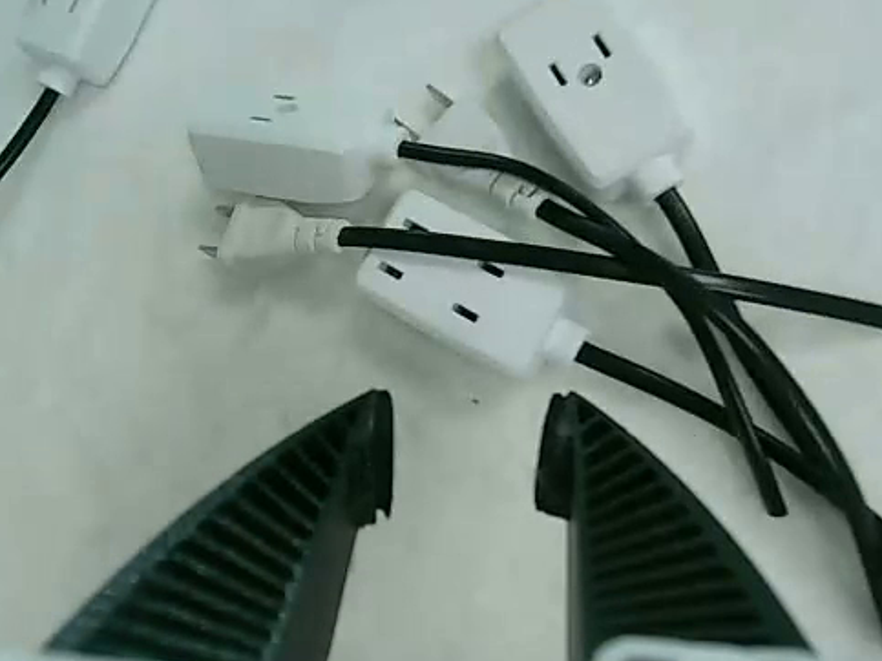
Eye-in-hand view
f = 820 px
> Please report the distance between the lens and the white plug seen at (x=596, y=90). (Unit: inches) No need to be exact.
7in
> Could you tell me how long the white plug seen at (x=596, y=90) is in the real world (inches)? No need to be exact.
2in
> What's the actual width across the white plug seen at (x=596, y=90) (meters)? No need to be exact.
0.03m
